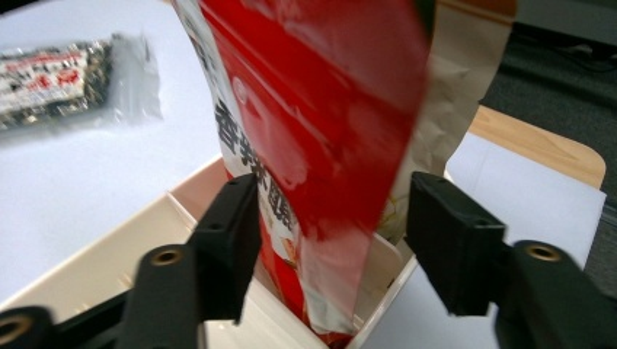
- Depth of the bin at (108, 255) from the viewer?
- Depth: 183 millimeters.
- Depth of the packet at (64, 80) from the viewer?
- Depth: 346 millimeters.
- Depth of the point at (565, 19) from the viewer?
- Depth: 1251 millimeters.
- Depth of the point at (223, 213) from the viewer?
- Depth: 79 millimeters.
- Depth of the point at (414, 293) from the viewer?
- Depth: 212 millimeters.
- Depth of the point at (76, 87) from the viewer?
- Depth: 338 millimeters.
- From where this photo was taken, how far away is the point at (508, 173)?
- Depth: 273 millimeters.
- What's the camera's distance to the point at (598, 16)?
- Looks like 1189 millimeters.
